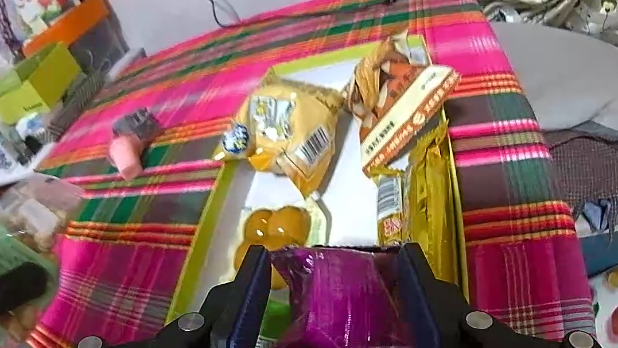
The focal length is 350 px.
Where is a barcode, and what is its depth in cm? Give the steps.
Position in the image: (313, 146)
Edges: (303, 160), (326, 132)
Size in pixels = √((326 − 303)² + (160 − 132)²) = 36 px
Real size ≈ 2.5 cm
Distance from the camera = focal length × real size / size in pixels = 350 × 2.5 / 36 = 24.3 cm
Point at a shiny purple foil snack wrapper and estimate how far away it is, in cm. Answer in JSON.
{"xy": [348, 317], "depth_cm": 9.7}
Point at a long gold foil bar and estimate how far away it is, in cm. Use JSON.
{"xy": [420, 196], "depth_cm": 16.8}
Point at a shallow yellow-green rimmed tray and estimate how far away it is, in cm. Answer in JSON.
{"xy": [205, 231], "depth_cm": 21.5}
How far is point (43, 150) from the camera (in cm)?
60.1
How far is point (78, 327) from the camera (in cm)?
22.2
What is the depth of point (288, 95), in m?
0.24
